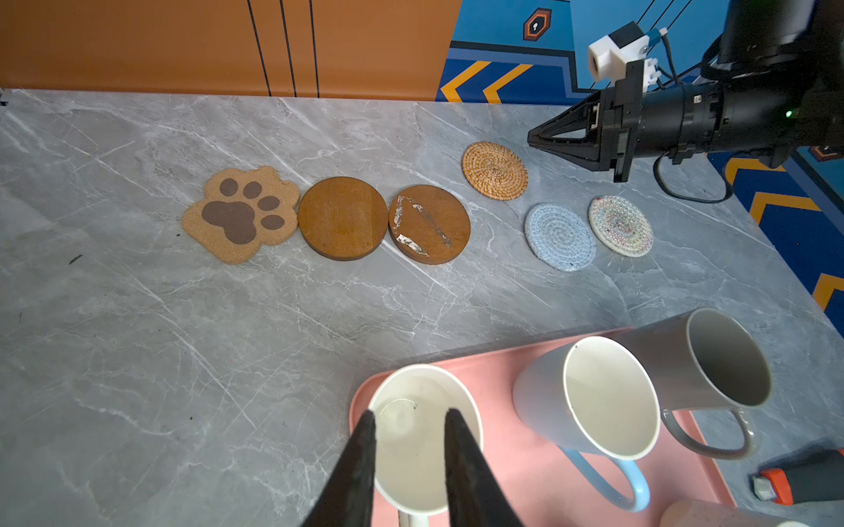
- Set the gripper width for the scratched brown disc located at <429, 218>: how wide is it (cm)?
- ~11 centimetres.
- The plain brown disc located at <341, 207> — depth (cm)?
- ~37 centimetres.
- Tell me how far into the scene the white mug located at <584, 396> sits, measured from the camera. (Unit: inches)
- ~11 inches.
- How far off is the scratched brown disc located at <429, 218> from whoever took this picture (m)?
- ~0.39 metres.
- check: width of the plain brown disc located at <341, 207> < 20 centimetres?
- Yes.
